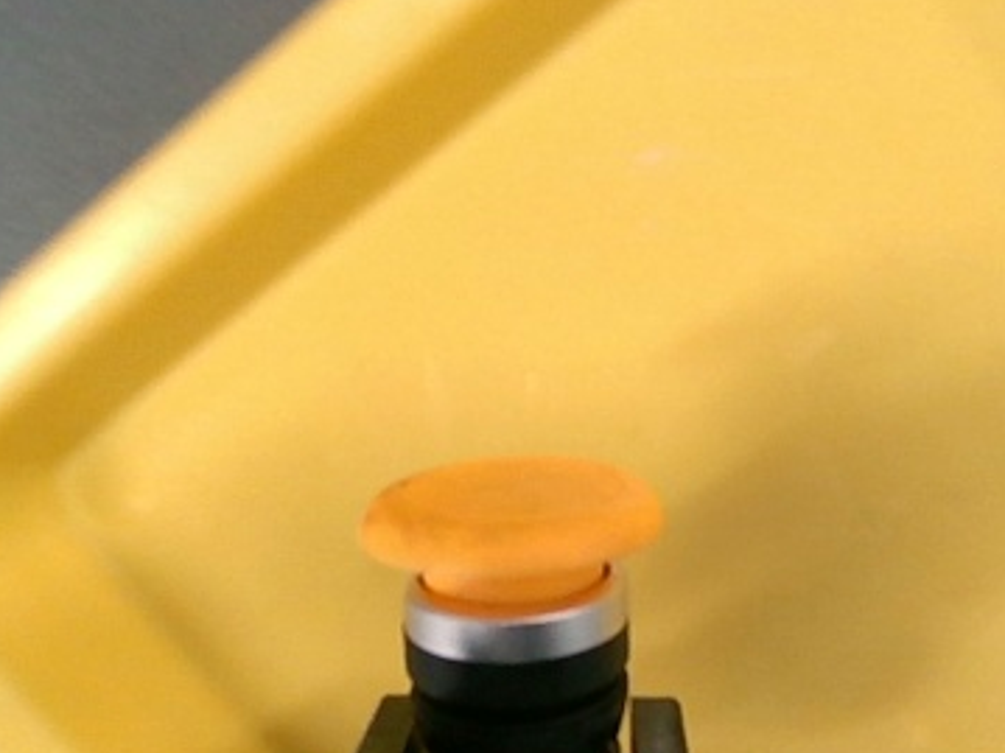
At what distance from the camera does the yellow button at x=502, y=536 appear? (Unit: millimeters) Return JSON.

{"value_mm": 135}

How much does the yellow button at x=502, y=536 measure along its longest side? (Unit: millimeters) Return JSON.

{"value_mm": 37}

